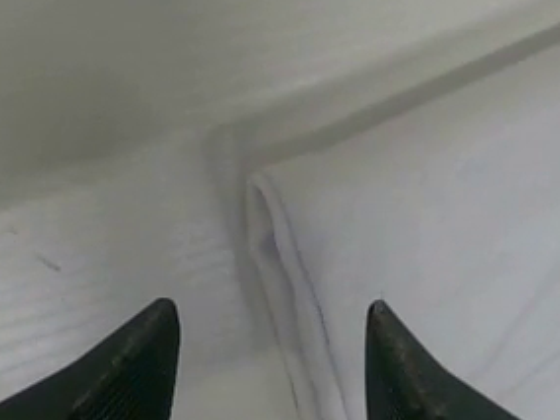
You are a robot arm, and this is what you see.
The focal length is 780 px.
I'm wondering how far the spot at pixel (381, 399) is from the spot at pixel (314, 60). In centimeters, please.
10 cm

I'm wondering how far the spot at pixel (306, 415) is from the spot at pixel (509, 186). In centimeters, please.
9 cm

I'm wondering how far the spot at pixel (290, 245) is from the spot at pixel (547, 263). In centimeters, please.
9 cm

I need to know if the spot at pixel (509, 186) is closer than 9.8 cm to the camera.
No

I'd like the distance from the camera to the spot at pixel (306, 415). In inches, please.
9 in

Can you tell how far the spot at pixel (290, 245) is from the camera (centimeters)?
20 cm

